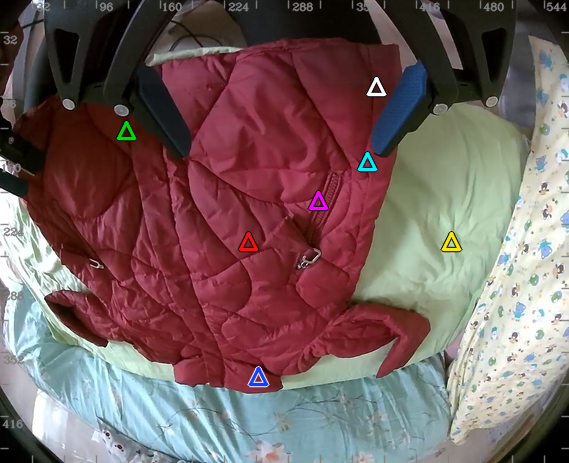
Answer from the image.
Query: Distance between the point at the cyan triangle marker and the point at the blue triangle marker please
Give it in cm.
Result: 48.0 cm
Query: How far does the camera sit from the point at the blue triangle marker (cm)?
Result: 40.9 cm
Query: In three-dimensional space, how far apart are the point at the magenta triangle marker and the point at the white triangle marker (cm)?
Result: 12.4 cm
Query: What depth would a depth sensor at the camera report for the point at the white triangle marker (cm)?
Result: 14.5 cm
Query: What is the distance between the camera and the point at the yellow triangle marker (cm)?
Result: 29.4 cm
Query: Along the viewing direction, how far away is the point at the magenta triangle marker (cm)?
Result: 22.2 cm
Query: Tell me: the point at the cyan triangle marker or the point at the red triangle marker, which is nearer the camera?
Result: the point at the cyan triangle marker
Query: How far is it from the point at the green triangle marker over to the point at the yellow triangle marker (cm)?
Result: 49.3 cm
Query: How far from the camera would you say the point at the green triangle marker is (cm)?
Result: 19.0 cm
